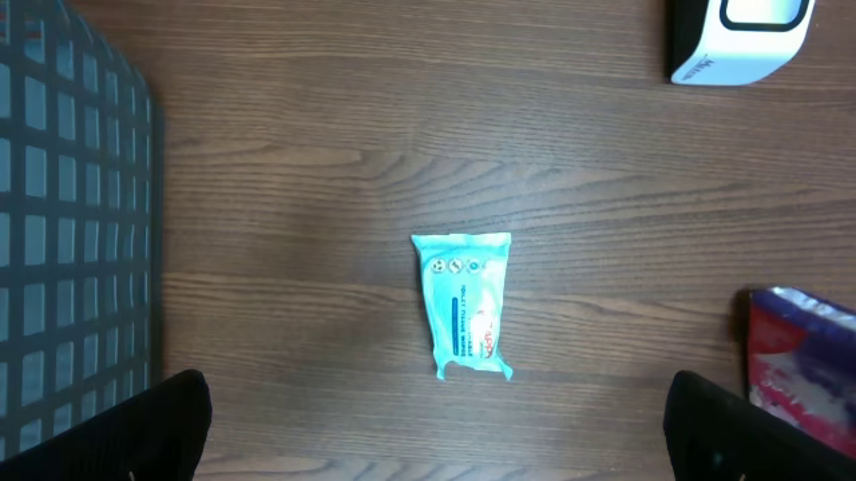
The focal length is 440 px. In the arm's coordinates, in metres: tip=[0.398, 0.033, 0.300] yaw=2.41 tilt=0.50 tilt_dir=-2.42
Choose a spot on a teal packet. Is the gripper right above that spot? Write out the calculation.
Teal packet: at (462, 259)
Going straight down, the gripper lands at: (406, 290)
Gap right in the picture ~ 0.047 m
Gap up in the picture ~ 0.030 m
Picture right, in the arm's axes = (cos(yaw), sin(yaw)) = (cos(2.41), sin(2.41)) = (-0.744, 0.668)
Picture up, in the arm's axes = (-sin(yaw), cos(yaw)) = (-0.668, -0.744)
Move = gap right * picture right + gap up * picture up = 0.047 * (-0.744, 0.668) + 0.030 * (-0.668, -0.744) = (-0.055, 0.009) m
New position = tip + move = (0.398, 0.033) + (-0.055, 0.009) = (0.343, 0.042) m
Length of the move = sqrt((-0.055)**2 + 0.009**2) = 0.056 m
Lined up (within 0.02 m)? 0.056 >= 0.02, so no
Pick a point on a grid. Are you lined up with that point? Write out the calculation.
Grid: at (78, 186)
Going straight down, the gripper lands at: (406, 290)
Gap right in the picture ~ -0.203 m
Gap up in the picture ~ 0.072 m
Picture right, in the arm's axes = (cos(yaw), sin(yaw)) = (cos(2.41), sin(2.41)) = (-0.744, 0.668)
Picture up, in the arm's axes = (-sin(yaw), cos(yaw)) = (-0.668, -0.744)
Move = gap right * picture right + gap up * picture up = -0.203 * (-0.744, 0.668) + 0.072 * (-0.668, -0.744) = (0.103, -0.189) m
New position = tip + move = (0.398, 0.033) + (0.103, -0.189) = (0.501, -0.156) m
Length of the move = sqrt(0.103**2 + (-0.189)**2) = 0.215 m
Lined up (within 0.02 m)? 0.215 >= 0.02, so no
